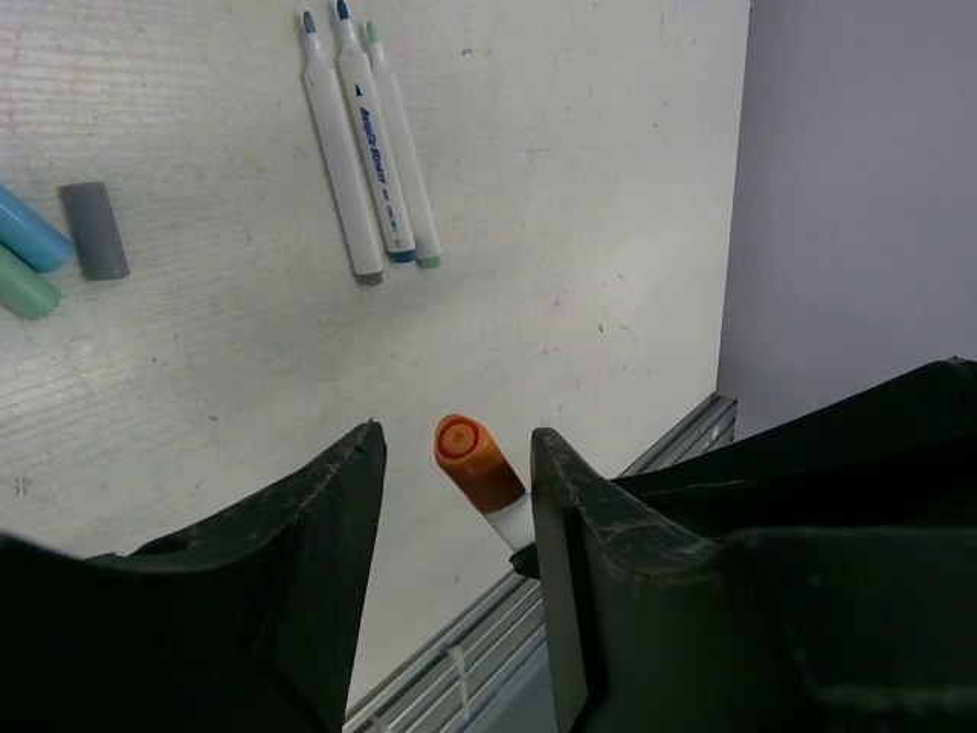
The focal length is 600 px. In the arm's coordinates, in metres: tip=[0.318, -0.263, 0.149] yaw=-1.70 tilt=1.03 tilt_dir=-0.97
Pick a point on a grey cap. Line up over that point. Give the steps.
Grey cap: pixel (86, 202)
Going straight down, the gripper lands at: (455, 439)
Error right in the picture ≈ -0.032 m
Error up in the picture ≈ 0.057 m
Picture right, in the arm's axes = (cos(yaw), sin(yaw)) = (cos(-1.70), sin(-1.70)) = (-0.129, -0.992)
Picture up, in the arm's axes = (-sin(yaw), cos(yaw)) = (0.992, -0.129)
Move = error right × picture right + error up × picture up = -0.032 × (-0.129, -0.992) + 0.057 × (0.992, -0.129) = (0.061, 0.024) m
New position = tip + move = (0.318, -0.263) + (0.061, 0.024) = (0.379, -0.239) m
Distance to move = √(0.061² + 0.024²) = 0.066 m
Lined up to begin with (within 0.02 m)? 0.066 ≥ 0.02, so no
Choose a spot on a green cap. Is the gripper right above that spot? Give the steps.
Green cap: pixel (28, 293)
Going straight down, the gripper lands at: (455, 439)
Error right in the picture ≈ -0.052 m
Error up in the picture ≈ 0.031 m
Picture right, in the arm's axes = (cos(yaw), sin(yaw)) = (cos(-1.70), sin(-1.70)) = (-0.129, -0.992)
Picture up, in the arm's axes = (-sin(yaw), cos(yaw)) = (0.992, -0.129)
Move = error right × picture right + error up × picture up = -0.052 × (-0.129, -0.992) + 0.031 × (0.992, -0.129) = (0.037, 0.048) m
New position = tip + move = (0.318, -0.263) + (0.037, 0.048) = (0.355, -0.215) m
Distance to move = √(0.037² + 0.048²) = 0.061 m
Lined up (within 0.02 m)? 0.061 ≥ 0.02, so no
